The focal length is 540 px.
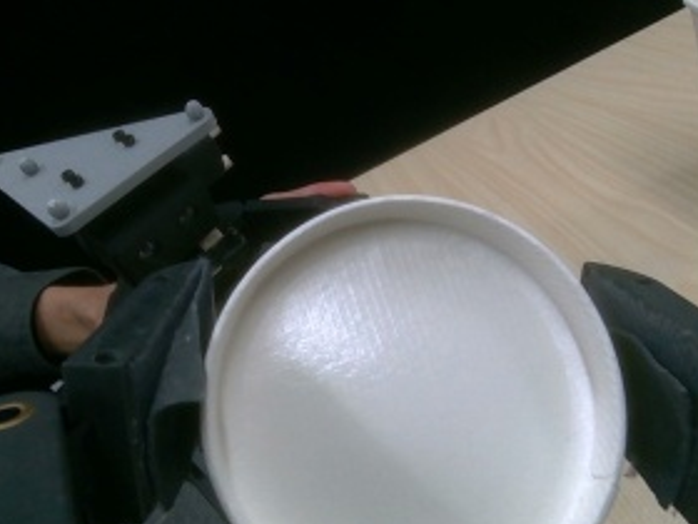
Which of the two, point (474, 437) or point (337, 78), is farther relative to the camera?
point (337, 78)

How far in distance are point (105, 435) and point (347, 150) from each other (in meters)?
0.72

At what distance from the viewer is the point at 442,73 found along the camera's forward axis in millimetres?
735

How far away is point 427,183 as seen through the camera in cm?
44.3

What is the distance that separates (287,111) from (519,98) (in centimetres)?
33.3

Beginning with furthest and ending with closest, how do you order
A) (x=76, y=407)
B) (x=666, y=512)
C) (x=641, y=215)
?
(x=641, y=215)
(x=666, y=512)
(x=76, y=407)

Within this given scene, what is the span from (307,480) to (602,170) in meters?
0.35

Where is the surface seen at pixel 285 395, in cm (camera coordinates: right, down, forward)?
(-0.9, 2.0, 8.0)

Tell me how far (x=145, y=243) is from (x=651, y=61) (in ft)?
1.46

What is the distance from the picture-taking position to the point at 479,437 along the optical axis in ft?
0.26

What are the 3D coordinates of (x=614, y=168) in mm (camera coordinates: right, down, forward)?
(179, -63, 365)

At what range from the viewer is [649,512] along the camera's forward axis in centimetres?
20.5

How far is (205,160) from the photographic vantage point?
0.19 m

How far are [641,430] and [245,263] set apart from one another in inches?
6.22

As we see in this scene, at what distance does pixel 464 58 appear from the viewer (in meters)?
0.73

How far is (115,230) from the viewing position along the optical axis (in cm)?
17.8

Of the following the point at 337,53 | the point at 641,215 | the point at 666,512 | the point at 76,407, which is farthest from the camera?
the point at 337,53

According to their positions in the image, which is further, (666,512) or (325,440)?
(666,512)

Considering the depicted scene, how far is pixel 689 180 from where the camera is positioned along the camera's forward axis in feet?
1.08

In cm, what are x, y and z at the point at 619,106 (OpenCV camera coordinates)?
(20.9, -12.1, 41.9)

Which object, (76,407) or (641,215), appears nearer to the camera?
(76,407)

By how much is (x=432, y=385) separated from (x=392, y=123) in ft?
2.33

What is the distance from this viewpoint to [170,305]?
78mm
